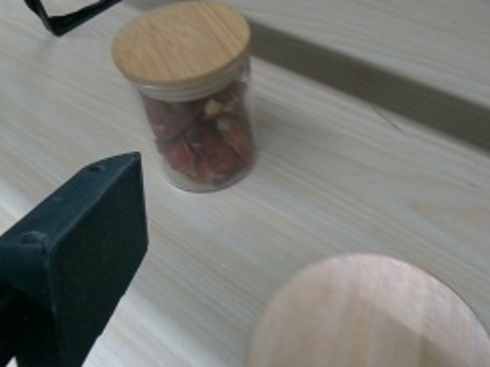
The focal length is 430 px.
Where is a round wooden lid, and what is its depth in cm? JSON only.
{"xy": [375, 332], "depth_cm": 11.7}
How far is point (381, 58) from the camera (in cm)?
33.4
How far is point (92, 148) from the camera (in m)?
0.285
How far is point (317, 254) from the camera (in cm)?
22.7
